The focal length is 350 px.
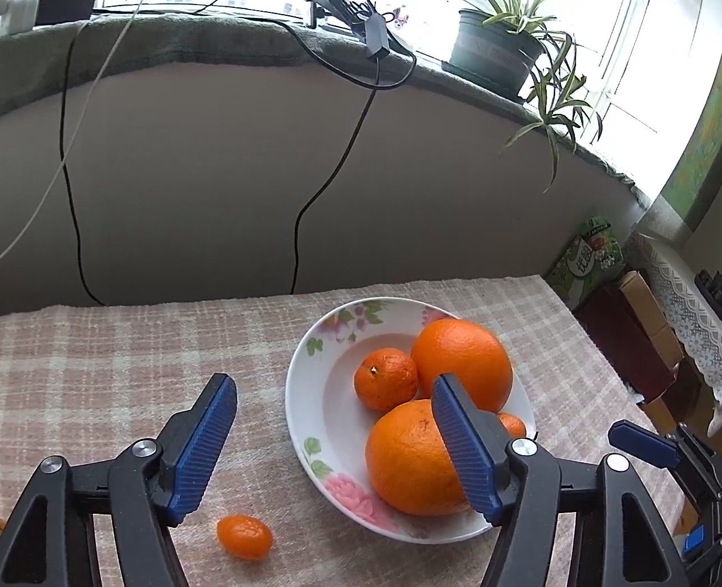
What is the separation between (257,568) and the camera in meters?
0.133

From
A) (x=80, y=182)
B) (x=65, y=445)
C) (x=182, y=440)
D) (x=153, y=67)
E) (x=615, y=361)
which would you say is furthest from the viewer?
(x=615, y=361)

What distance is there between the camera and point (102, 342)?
18.8 cm

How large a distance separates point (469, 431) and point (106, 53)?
332mm

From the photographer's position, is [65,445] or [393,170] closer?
[65,445]

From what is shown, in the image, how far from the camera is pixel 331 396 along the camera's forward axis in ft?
0.691

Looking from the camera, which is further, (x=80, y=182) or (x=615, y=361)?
(x=615, y=361)

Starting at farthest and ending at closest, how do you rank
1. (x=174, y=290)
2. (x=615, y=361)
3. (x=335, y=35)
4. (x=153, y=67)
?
(x=615, y=361) → (x=174, y=290) → (x=335, y=35) → (x=153, y=67)

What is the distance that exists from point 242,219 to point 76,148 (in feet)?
0.627

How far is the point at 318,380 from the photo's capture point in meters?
0.207

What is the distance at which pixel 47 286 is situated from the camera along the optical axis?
0.893ft

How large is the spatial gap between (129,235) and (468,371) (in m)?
0.329

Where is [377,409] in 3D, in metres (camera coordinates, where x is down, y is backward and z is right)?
(0.072, -0.207, 0.011)

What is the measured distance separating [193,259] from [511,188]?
475 mm

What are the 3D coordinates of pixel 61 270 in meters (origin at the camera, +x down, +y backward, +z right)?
(-0.024, -0.270, -0.321)

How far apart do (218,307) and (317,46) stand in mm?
240

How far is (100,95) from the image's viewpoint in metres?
0.191

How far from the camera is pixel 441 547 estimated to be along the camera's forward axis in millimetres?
168

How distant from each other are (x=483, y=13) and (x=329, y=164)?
1.101 ft

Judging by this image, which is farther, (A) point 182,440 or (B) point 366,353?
(B) point 366,353

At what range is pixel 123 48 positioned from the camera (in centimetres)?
17.5

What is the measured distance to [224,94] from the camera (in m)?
0.249

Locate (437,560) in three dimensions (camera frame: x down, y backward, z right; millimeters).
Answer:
(162, -161, 50)
